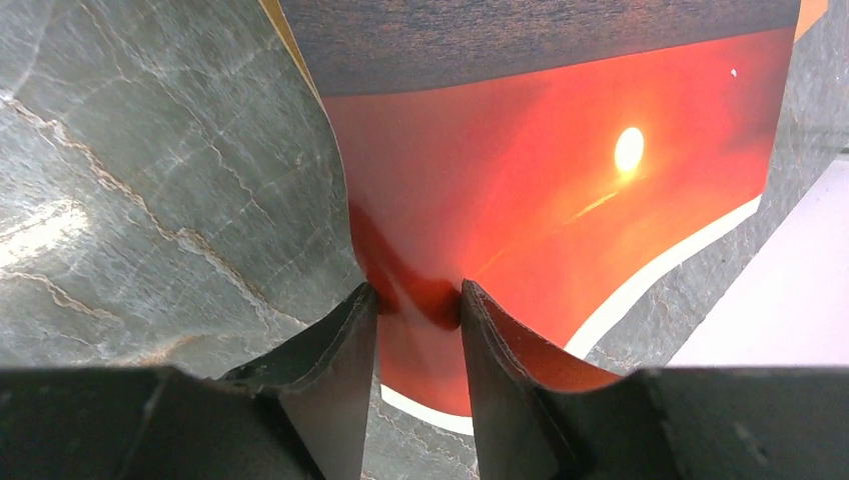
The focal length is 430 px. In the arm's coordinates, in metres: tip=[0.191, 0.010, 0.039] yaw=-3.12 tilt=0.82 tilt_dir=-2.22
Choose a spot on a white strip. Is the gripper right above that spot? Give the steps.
White strip: pixel (606, 317)
Going straight down, the gripper lands at: (385, 271)
Gap right in the picture ≈ 0.164 m
Gap up in the picture ≈ -0.068 m
Picture right, in the arm's axes = (cos(yaw), sin(yaw)) = (cos(-3.12), sin(-3.12)) = (-1.000, -0.022)
Picture up, in the arm's axes = (-sin(yaw), cos(yaw)) = (0.022, -1.000)
Move = gap right × picture right + gap up × picture up = 0.164 × (-1.000, -0.022) + (-0.068) × (0.022, -1.000) = (-0.165, 0.064) m
New position = tip + move = (0.191, 0.010) + (-0.165, 0.064) = (0.026, 0.074) m
Length of the move = √((-0.165)² + 0.064²) = 0.177 m
Lined up (within 0.02 m)? 0.177 ≥ 0.02, so no
